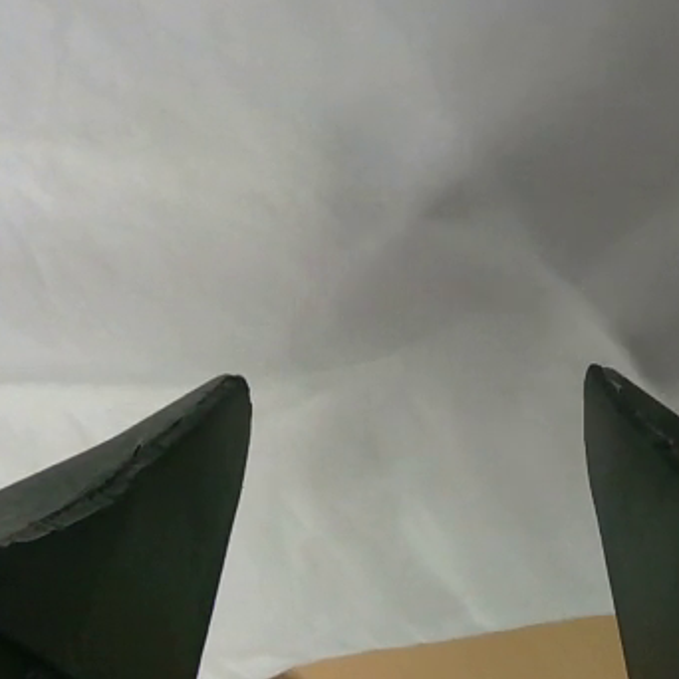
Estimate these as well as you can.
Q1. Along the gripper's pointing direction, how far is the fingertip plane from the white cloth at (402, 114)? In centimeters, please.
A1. 5cm

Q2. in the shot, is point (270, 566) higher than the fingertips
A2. no

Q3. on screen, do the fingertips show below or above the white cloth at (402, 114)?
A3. below

